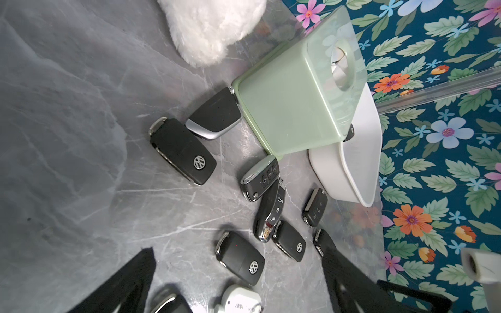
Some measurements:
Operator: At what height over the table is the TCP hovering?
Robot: 9.3 cm
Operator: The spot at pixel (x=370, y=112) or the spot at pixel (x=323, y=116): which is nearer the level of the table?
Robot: The spot at pixel (x=370, y=112)
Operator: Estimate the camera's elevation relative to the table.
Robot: 17.3 cm
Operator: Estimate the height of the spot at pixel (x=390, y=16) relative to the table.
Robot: 12.0 cm
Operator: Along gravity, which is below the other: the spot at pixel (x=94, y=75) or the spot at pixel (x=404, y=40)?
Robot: The spot at pixel (x=94, y=75)
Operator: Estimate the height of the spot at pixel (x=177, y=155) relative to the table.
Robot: 1.5 cm
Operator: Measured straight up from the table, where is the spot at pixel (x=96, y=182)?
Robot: 0.0 cm
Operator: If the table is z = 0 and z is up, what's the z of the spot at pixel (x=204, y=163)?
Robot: 1.7 cm
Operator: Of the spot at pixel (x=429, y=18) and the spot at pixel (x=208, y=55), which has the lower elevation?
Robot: The spot at pixel (x=208, y=55)
